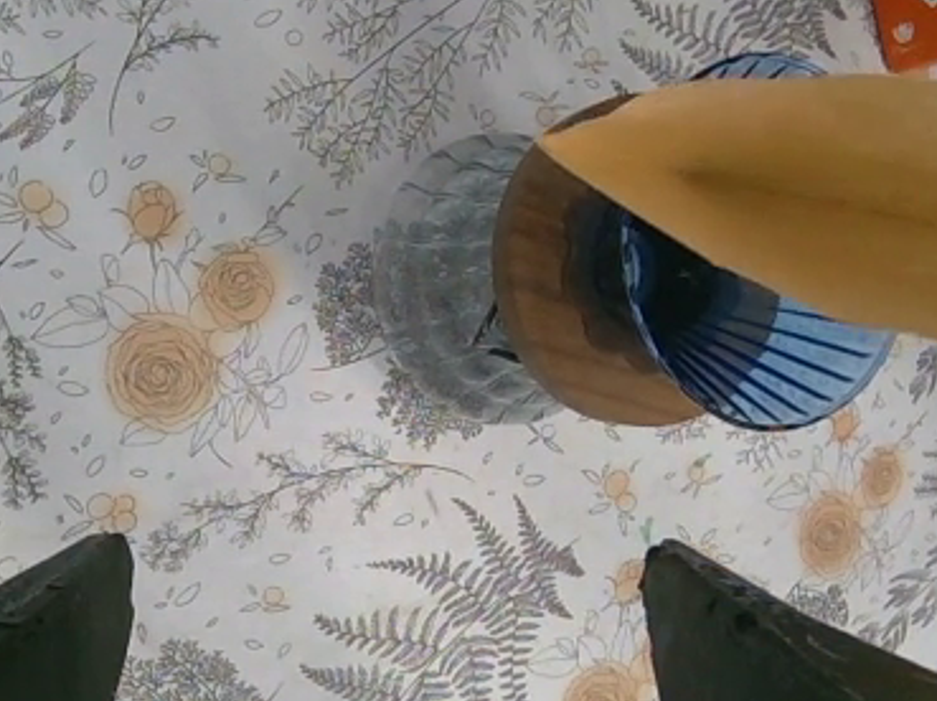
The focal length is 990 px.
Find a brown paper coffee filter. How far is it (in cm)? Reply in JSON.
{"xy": [935, 209], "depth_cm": 17.0}
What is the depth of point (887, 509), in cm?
49.2
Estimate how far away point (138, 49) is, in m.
0.340
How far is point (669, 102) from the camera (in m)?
0.166
